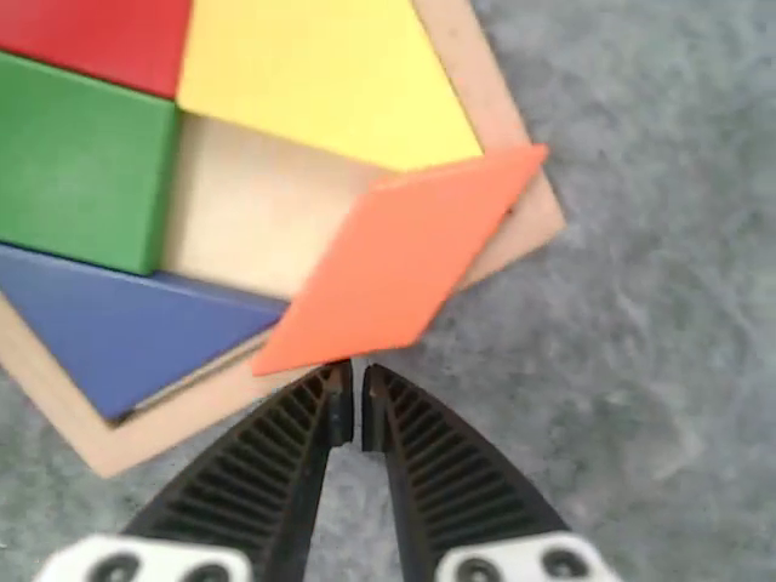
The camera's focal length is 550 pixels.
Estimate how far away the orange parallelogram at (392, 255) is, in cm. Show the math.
Real size ≈ 2.6 cm
Edges: (345, 220), (447, 295)
Size in the image = √((447 − 345)² + (295 − 220)²) = 127 px
Distance from the camera = focal length × real size / size in the image = 550 × 2.6 / 127 = 11.3 cm
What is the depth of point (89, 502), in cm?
13.7
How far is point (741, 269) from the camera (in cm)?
13.4
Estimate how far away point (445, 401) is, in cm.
13.8
